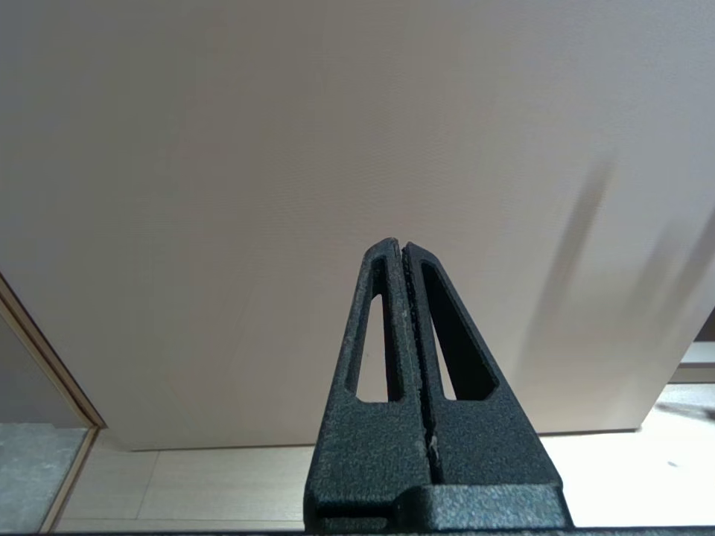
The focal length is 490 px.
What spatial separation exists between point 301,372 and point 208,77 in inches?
17.86

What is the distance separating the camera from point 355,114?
491 mm

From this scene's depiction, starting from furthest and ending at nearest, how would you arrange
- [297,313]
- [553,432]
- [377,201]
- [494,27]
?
[553,432] → [297,313] → [377,201] → [494,27]

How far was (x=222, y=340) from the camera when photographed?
2.306 feet

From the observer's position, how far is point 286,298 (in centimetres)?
65.0

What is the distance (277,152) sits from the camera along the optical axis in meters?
0.517

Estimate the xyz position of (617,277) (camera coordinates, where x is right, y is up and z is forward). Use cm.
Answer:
(34.2, -1.3, 63.7)

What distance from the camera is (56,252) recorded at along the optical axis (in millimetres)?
600

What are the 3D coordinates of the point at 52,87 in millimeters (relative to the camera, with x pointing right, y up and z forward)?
(-298, 177, 471)

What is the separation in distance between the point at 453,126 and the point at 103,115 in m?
0.357

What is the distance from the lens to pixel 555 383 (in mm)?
782

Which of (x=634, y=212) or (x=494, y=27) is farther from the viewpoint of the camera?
(x=634, y=212)

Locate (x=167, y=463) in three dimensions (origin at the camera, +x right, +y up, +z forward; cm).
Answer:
(-34.9, -35.9, 87.6)

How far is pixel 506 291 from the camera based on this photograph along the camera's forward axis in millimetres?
650

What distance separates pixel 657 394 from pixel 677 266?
0.294 metres

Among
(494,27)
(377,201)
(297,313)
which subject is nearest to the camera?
(494,27)

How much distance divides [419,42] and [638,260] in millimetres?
403

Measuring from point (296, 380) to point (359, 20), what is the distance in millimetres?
526

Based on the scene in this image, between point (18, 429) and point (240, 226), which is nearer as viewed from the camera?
point (240, 226)

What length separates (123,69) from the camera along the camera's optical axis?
461 millimetres

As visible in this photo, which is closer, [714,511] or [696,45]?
[696,45]

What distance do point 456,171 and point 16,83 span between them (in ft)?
1.481

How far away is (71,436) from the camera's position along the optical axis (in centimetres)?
90.2
